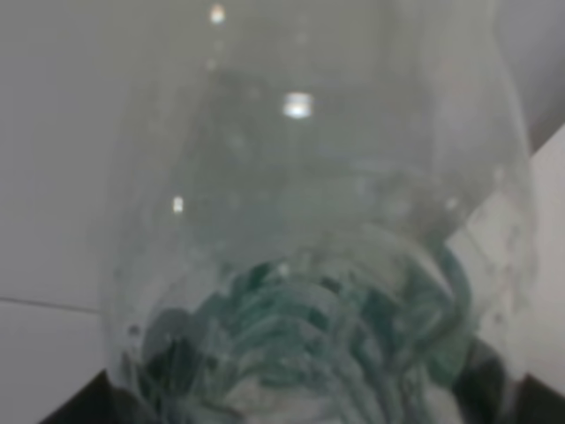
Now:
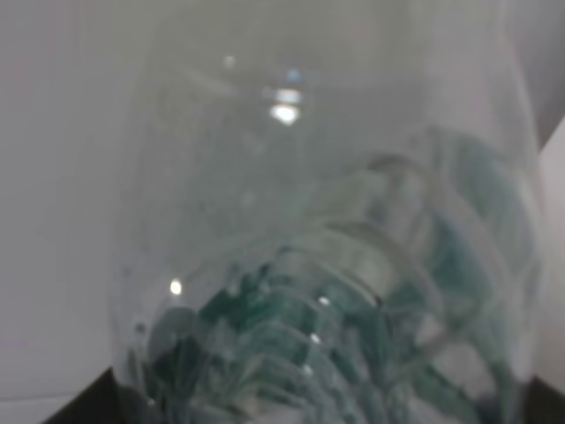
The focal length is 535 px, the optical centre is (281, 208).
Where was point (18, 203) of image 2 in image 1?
[53, 70]
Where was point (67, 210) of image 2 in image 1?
[99, 93]
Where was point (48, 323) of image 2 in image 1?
[41, 211]
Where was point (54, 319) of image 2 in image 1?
[48, 208]
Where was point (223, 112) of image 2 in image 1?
[271, 41]
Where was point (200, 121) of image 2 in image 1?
[247, 43]
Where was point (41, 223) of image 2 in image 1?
[69, 99]
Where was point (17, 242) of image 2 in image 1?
[37, 113]
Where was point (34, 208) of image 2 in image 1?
[68, 80]
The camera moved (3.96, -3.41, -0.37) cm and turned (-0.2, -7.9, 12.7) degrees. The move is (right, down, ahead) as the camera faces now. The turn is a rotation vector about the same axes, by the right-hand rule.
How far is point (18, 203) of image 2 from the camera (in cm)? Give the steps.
Same point in image 1: (53, 70)
Lens distortion: small
Without the rotation = (53, 70) rotated by (0.2, 7.9, -12.7) degrees = (112, 118)
Shift in x = 112 − 18 = 94 px
Pixels from centre = 112 − 281 = -169 px
Depth = (focal length × move right − pixels from centre × move ahead) ÷ shift = (535 × 3.96 − (-169) × (-0.37)) ÷ 94 = (2118.6 − 62.53) ÷ 94 = 2056.07 ÷ 94 = 21.9 cm
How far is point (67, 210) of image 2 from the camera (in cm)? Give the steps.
Same point in image 1: (99, 93)
Lens distortion: small
Without the rotation = (99, 93) rotated by (0.2, 7.9, -12.7) degrees = (158, 129)
Shift in x = 158 − 67 = 91 px
Pixels from centre = 158 − 281 = -123 px
Depth = (focal length × move right − pixels from centre × move ahead) ÷ shift = (535 × 3.96 − (-123) × (-0.37)) ÷ 91 = (2118.6 − 45.51) ÷ 91 = 2073.09 ÷ 91 = 22.8 cm
